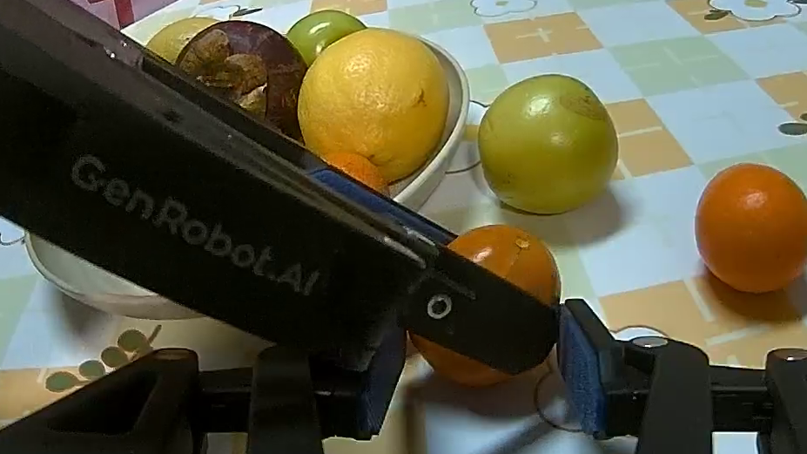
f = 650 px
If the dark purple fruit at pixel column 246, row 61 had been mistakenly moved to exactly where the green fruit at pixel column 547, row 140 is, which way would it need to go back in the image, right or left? left
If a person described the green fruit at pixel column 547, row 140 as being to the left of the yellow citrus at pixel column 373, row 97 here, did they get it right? no
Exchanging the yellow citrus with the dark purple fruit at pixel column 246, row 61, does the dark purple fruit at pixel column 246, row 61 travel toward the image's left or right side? right
